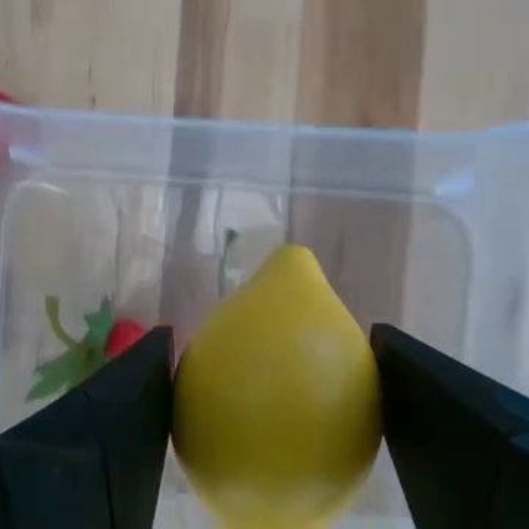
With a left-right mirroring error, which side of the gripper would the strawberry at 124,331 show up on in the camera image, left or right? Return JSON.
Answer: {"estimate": "right"}
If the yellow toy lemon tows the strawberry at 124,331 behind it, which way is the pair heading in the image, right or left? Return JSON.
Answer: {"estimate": "right"}
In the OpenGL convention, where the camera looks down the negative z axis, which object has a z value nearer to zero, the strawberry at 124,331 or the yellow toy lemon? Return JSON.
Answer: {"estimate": "the yellow toy lemon"}
